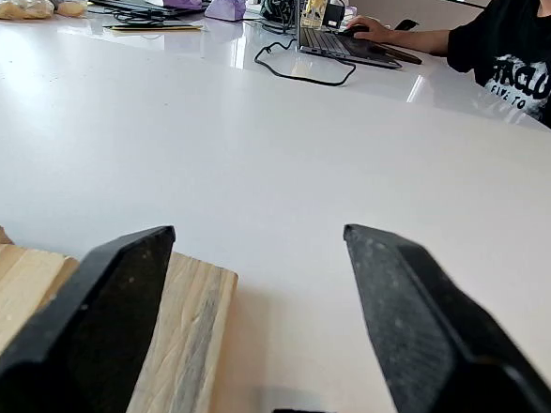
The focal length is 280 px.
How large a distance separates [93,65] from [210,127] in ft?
0.658

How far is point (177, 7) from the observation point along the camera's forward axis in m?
0.720

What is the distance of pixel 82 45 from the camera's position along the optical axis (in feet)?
1.326

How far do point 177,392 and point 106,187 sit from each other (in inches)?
5.64

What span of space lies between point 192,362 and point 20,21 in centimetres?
65.1

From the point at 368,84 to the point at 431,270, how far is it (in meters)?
0.513

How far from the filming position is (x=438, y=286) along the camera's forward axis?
6.1cm

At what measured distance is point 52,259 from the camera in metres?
0.116

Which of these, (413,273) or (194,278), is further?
(194,278)

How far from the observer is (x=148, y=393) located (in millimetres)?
88

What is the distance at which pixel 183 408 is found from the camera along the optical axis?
8.6 cm

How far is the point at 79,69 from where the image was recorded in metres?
0.331

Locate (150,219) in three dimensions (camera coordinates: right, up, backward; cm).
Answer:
(-7.5, -0.8, -17.0)

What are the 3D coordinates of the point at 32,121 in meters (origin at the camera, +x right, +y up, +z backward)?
(-0.197, 0.069, -0.228)

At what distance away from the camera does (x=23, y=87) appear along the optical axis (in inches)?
10.72

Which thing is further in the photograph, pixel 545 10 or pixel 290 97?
pixel 545 10

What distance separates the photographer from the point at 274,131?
294 millimetres

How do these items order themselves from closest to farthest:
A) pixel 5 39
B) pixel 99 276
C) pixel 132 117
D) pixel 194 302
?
pixel 99 276, pixel 194 302, pixel 132 117, pixel 5 39

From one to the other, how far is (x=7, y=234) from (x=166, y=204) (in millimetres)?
80

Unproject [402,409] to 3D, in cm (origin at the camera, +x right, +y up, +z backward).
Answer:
(3.0, -4.8, -6.6)

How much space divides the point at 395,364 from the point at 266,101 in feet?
1.089

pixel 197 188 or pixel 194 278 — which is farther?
pixel 197 188

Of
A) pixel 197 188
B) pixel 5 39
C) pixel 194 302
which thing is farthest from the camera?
pixel 5 39
